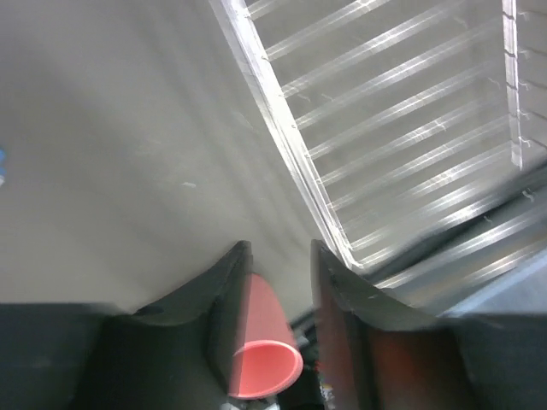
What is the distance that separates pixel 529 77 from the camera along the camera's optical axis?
31.9 centimetres

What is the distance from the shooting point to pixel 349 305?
78mm

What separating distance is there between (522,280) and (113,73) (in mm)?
562

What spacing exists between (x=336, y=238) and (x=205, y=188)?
15.6 centimetres

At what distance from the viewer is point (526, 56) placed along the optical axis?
1.011ft

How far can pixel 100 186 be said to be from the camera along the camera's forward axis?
0.967 ft

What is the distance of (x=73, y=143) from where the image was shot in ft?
0.896

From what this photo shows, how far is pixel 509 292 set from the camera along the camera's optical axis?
1.572ft

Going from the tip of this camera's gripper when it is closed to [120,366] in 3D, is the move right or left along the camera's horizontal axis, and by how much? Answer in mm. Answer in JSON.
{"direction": "left", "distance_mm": 21}

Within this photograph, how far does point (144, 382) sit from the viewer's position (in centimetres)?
4.9

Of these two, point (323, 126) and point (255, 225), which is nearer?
point (323, 126)

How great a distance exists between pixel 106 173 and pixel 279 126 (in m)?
0.157

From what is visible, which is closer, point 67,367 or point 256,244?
point 67,367

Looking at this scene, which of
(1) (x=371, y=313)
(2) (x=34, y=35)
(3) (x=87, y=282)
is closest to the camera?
(1) (x=371, y=313)

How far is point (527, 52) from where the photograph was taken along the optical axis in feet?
1.005

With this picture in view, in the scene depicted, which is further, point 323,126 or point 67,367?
point 323,126

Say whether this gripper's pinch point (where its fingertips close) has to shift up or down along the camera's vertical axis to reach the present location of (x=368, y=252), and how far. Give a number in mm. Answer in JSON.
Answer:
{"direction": "down", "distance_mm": 36}

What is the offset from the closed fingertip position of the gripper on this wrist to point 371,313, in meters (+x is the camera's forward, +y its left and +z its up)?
(-0.078, -0.019, -0.004)

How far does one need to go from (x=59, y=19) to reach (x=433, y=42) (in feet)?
0.963

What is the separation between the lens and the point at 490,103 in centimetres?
32.6

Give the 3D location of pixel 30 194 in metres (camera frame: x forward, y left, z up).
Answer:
(0.287, 0.215, 0.010)

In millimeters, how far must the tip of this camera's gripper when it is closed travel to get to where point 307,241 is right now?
222

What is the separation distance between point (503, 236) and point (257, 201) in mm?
320

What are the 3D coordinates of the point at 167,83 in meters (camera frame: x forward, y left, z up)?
(0.264, 0.087, 0.097)

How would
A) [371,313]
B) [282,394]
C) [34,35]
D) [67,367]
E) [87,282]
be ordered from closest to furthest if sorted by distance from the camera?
1. [67,367]
2. [371,313]
3. [34,35]
4. [87,282]
5. [282,394]

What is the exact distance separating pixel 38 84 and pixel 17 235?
144 millimetres

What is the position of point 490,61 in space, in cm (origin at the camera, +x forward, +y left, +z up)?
(30.4, -19.6, 13.3)
